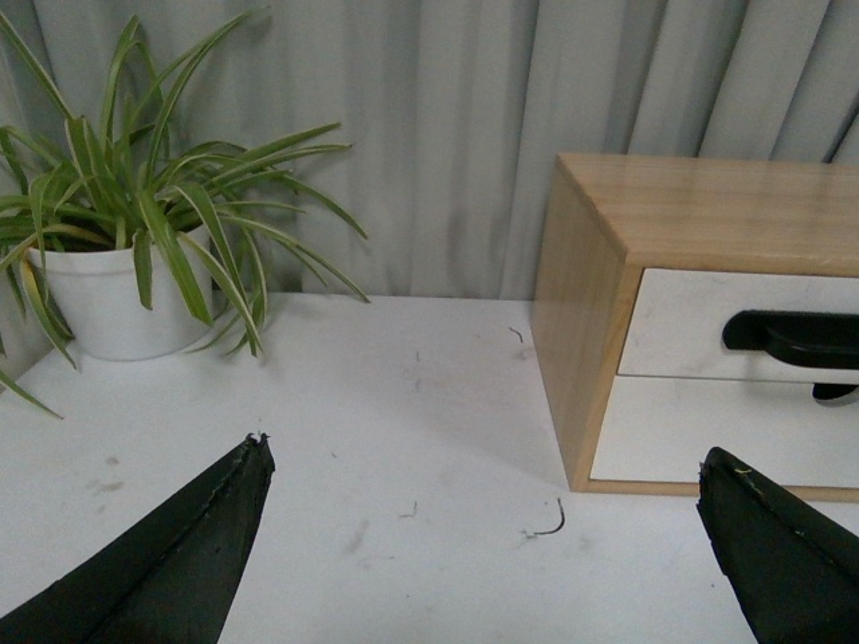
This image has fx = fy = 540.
The separation between the fingertips and the drawer near 678,324 measures 28.5cm.
